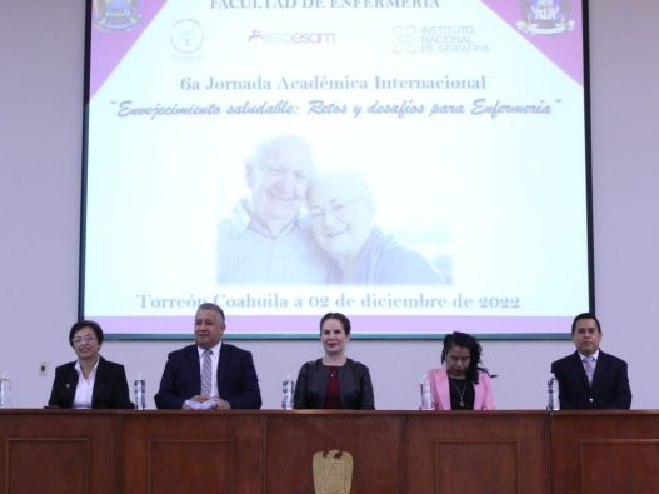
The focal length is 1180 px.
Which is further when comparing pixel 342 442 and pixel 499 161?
pixel 499 161

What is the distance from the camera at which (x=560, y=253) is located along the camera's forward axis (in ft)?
25.3

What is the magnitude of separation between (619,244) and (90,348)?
374 cm

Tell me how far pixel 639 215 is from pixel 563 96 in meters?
0.93

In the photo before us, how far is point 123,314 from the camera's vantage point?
770 cm

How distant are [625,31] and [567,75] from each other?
524mm

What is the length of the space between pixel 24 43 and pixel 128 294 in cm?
186

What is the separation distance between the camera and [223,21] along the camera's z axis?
7902mm

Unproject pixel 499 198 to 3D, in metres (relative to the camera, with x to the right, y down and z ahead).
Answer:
(1.12, -0.32, 7.77)

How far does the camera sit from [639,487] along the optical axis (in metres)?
5.23

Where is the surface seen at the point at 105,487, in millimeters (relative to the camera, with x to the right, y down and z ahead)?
(-995, 1067, 5246)

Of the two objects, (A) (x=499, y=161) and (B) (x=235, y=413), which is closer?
(B) (x=235, y=413)

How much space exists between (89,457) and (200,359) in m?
0.81

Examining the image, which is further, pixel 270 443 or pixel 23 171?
pixel 23 171

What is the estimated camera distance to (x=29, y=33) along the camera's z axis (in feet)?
26.2

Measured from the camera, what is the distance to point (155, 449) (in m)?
5.26

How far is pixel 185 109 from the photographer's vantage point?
784cm

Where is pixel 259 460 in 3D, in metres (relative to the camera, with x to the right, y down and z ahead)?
(-0.31, 0.95, 5.24)

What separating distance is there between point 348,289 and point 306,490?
103 inches

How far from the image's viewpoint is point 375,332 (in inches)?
301

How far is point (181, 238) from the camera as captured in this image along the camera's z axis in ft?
25.5
